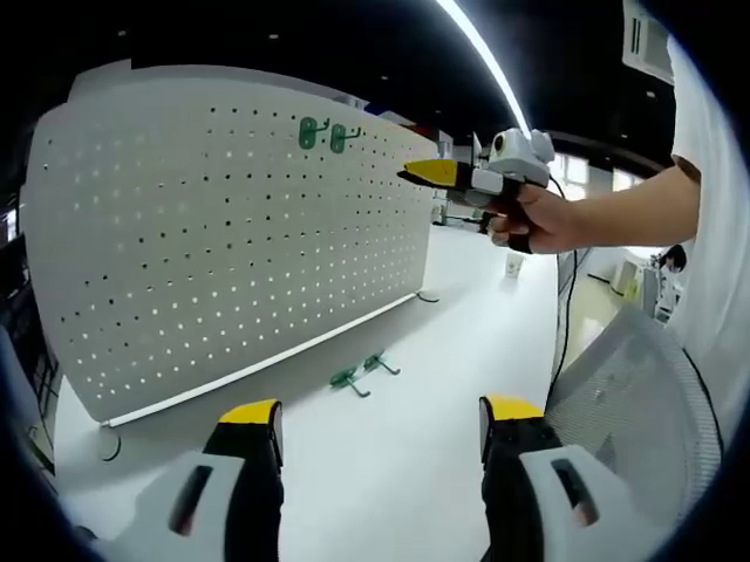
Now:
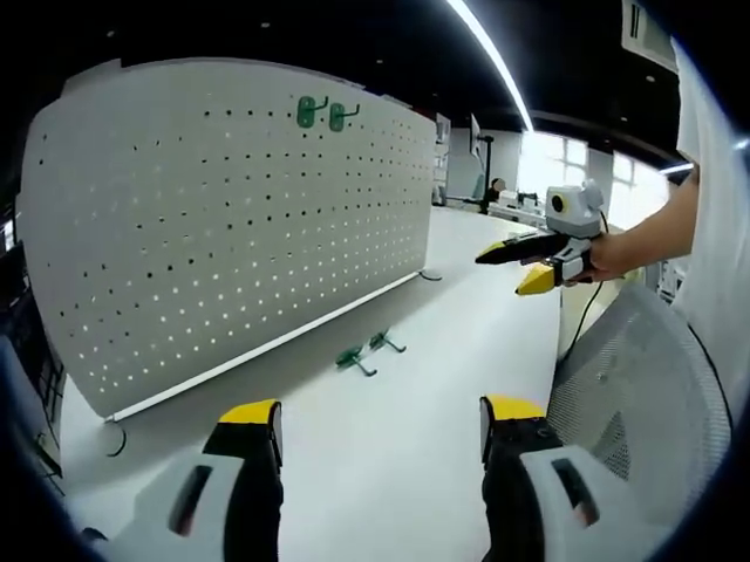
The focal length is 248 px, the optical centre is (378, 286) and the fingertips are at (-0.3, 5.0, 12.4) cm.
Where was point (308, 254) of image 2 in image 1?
[306, 274]
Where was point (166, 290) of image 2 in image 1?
[166, 305]
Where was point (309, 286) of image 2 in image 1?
[307, 306]
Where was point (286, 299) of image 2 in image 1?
[283, 318]
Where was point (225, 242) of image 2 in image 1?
[225, 260]
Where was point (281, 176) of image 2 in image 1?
[282, 197]
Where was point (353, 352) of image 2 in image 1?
[348, 373]
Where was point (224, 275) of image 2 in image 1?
[223, 293]
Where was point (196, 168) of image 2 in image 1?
[198, 185]
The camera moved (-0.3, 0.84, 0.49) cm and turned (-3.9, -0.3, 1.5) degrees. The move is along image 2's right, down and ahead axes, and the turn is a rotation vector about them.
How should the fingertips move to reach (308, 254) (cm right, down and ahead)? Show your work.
Same point in image 1: (306, 274)
Lens distortion: small
Without the rotation = (306, 274) rotated by (3.9, 0.3, -1.5) degrees = (307, 259)
Disparity in y = 259 - 254 = 5 px, too small to triangulate
Depth by eye ≈ 33.4 cm
Right of the camera ≈ -9.8 cm
Down from the camera ≈ -4.5 cm
Offset = (right, down, depth) - fingertips = (-9.8, -4.5, 33.4) - (-0.3, 5.0, 12.4) = (-9.5, -9.5, 21.0) cm
Between the fingers? no
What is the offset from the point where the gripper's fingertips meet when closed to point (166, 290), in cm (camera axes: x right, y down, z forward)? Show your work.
Same point in image 1: (166, 305)
Lens distortion: too large to triangulate
Depth by eye ≈ 19.1 cm
Right of the camera ≈ -22.4 cm
Down from the camera ≈ 0.5 cm
Offset = (right, down, depth) - fingertips = (-22.4, 0.5, 19.1) - (-0.3, 5.0, 12.4) = (-22.1, -4.5, 6.7) cm
Between the fingers? no
